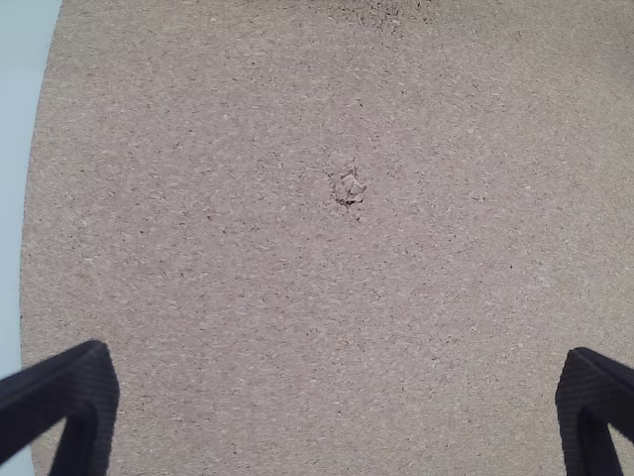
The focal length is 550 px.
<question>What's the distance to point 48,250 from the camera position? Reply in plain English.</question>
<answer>Looks like 17.1 cm.</answer>
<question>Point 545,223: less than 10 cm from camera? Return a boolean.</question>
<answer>false</answer>
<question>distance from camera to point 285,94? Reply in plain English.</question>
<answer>Close to 18.9 cm.</answer>
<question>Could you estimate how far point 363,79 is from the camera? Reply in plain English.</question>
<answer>It's 19.5 cm away.</answer>
